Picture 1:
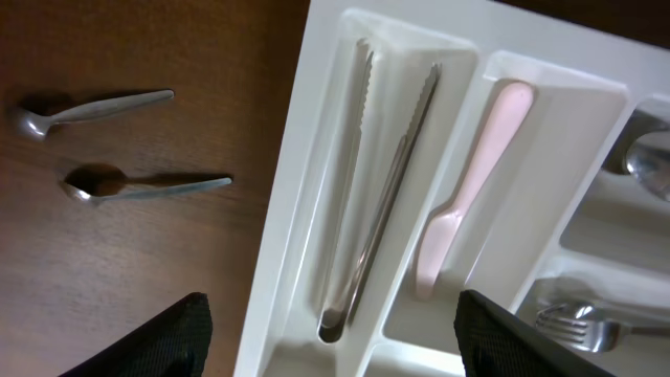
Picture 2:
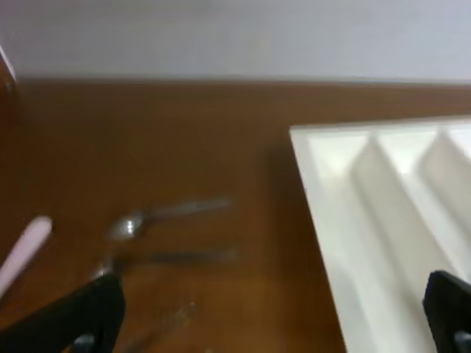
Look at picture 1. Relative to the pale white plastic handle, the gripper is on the left.
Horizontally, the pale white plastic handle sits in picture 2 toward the left.
